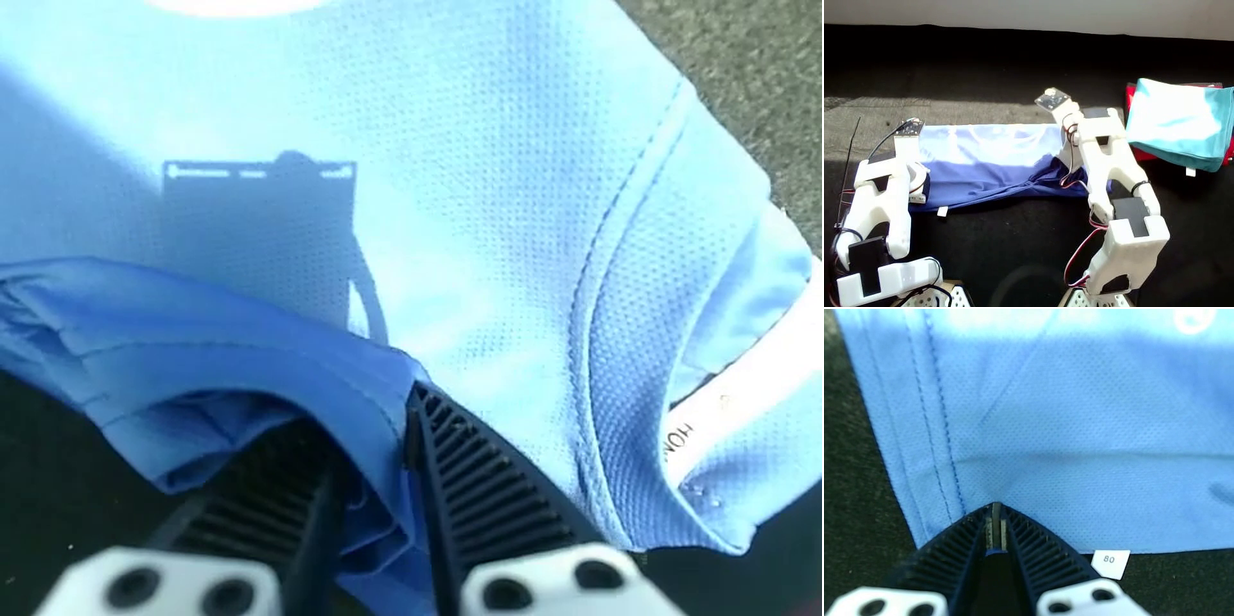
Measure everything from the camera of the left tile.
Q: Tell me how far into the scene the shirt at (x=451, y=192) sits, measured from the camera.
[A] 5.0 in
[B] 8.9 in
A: A
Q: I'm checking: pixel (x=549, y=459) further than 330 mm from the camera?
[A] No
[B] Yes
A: A
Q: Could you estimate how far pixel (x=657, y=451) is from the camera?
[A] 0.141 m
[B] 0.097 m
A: A
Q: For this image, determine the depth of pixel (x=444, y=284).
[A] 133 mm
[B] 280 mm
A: A
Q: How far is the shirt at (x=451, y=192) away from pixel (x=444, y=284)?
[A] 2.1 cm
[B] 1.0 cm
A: A
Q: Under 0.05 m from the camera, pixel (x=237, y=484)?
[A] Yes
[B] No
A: B
